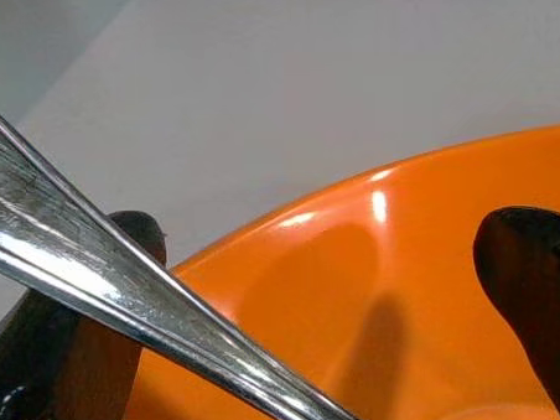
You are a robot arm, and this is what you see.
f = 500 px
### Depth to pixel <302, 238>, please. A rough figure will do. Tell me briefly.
In this image, the depth of pixel <302, 238> is roughly 13 cm.

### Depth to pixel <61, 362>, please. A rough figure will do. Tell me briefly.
In this image, the depth of pixel <61, 362> is roughly 6 cm.

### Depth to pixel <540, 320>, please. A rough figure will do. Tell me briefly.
In this image, the depth of pixel <540, 320> is roughly 8 cm.

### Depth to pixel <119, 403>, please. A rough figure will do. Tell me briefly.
In this image, the depth of pixel <119, 403> is roughly 8 cm.

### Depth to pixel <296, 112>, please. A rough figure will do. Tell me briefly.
In this image, the depth of pixel <296, 112> is roughly 25 cm.

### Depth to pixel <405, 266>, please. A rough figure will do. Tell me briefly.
In this image, the depth of pixel <405, 266> is roughly 14 cm.

